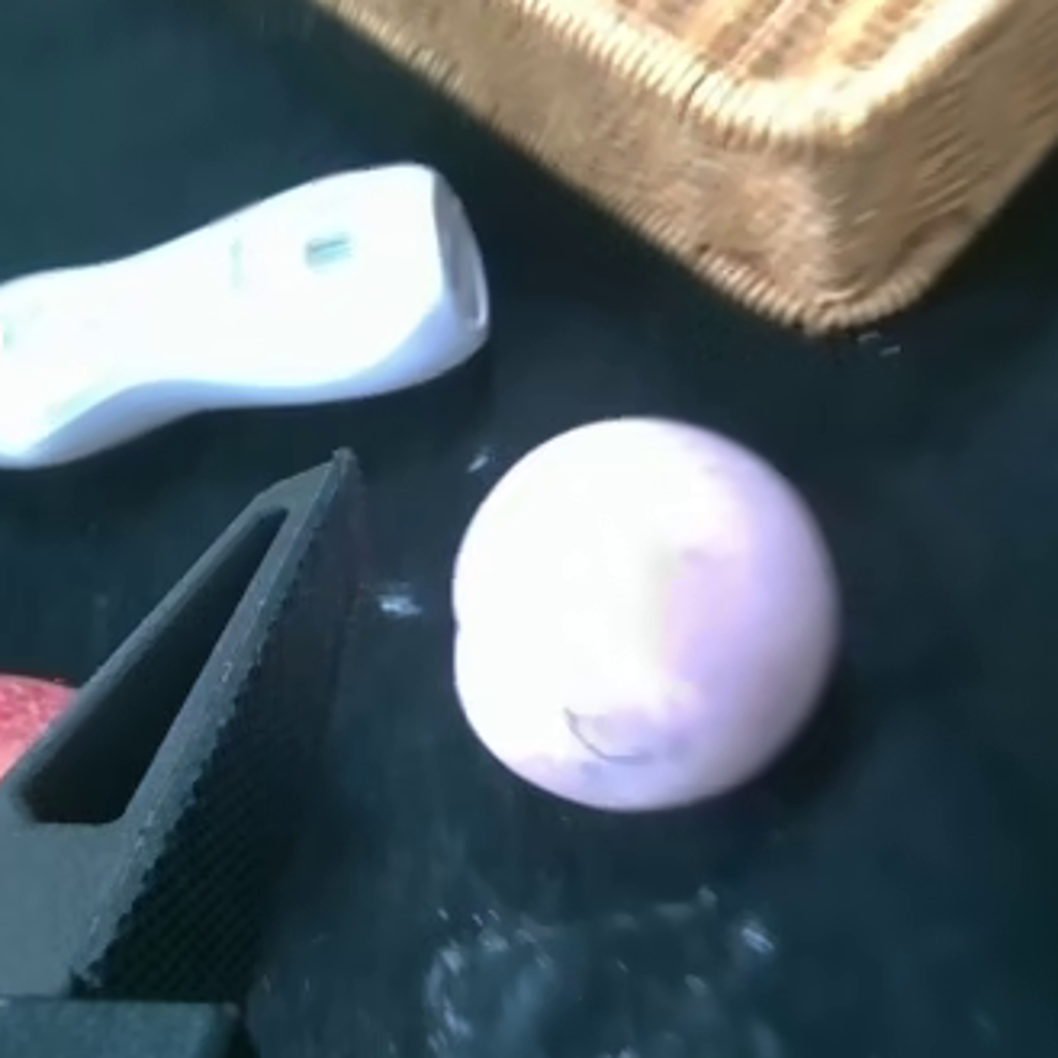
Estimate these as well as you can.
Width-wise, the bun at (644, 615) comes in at 2.5 in.
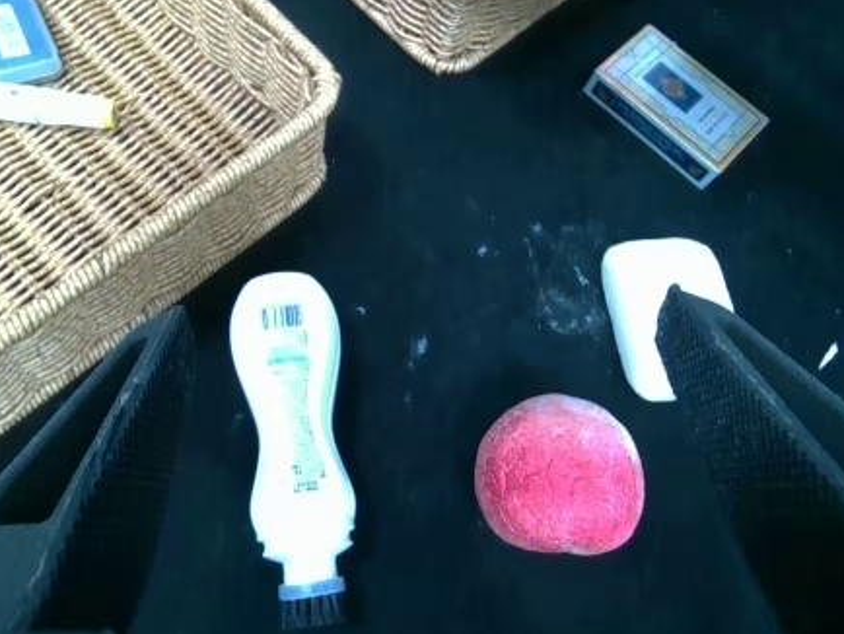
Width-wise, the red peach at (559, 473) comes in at 2.6 in.
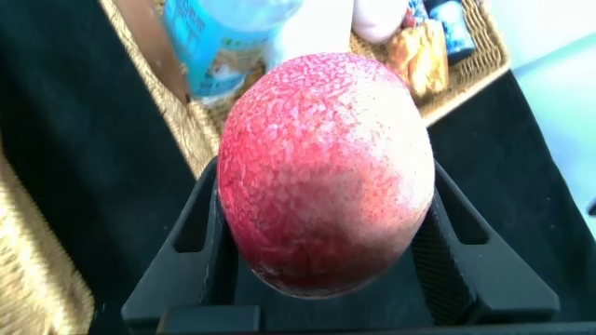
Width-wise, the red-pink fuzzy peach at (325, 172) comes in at 2.4 in.
